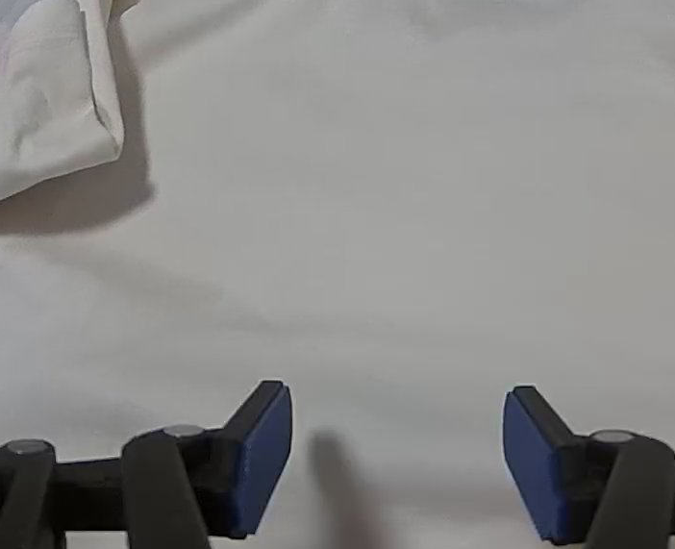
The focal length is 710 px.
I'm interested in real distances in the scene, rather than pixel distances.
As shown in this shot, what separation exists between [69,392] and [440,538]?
0.440 feet

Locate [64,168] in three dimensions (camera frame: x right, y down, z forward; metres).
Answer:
(-0.101, -0.038, 0.252)

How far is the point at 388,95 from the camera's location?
0.258 m

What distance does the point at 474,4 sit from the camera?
0.875 feet

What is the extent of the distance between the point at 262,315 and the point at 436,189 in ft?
0.232

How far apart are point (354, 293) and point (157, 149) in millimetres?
102

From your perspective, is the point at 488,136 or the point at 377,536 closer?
the point at 377,536

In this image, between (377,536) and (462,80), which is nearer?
(377,536)

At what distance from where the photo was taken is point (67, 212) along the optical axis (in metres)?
0.270

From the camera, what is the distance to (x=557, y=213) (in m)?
0.225

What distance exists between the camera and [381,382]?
0.217 metres

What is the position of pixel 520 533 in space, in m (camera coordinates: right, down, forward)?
(0.050, 0.073, 0.190)

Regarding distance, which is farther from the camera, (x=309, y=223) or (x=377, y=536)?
(x=309, y=223)

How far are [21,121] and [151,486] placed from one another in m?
0.225

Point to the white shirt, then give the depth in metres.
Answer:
(462,161), 0.240 metres

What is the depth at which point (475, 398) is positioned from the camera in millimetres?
208

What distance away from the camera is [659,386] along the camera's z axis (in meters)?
0.197

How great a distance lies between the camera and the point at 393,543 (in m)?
0.197
